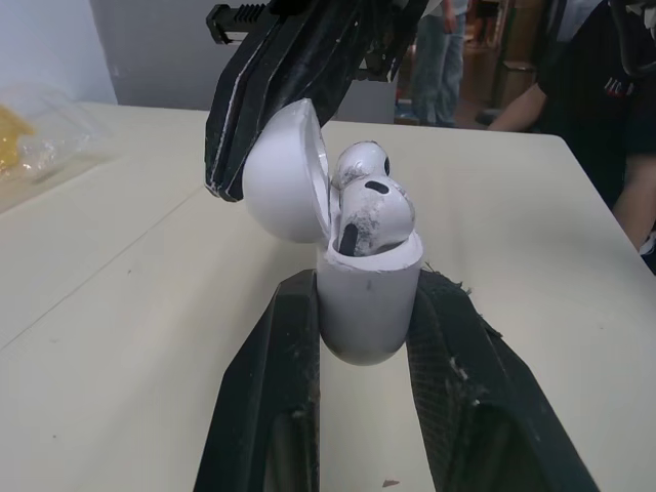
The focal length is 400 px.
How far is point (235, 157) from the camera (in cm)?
8.8
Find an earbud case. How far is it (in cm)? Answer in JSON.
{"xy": [290, 197], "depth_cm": 7.2}
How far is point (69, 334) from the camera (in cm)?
23.5
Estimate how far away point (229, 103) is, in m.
0.089
